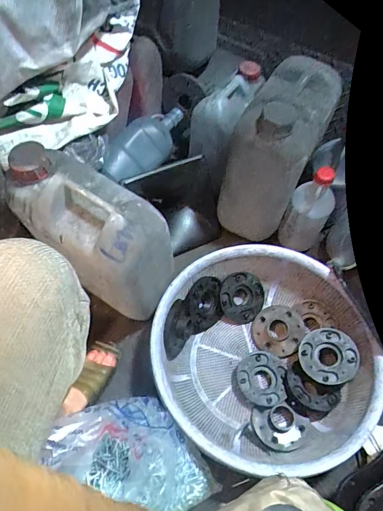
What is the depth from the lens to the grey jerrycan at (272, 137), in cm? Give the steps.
Edge pixels: (314, 60), (229, 232)
Physical span across the line of sight ~ 37.7 cm
Span in the image = sqrt((314 - 229)**2 + (232 - 60)**2) = 192 px
Focal length ~ 390 px
Distance from the camera = focal length * physical span / span in the image = 390 * 37.7 / 192 = 76.6 cm
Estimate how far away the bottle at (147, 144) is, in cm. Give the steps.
Edge pixels: (110, 178), (181, 110)
Physical span across the line of sight ~ 22.7 cm
Span in the image = sqrt((181 - 110)**2 + (178 - 110)**2) = 98 px
Distance from the camera = focal length * physical span / span in the image = 390 * 22.7 / 98 = 90.3 cm
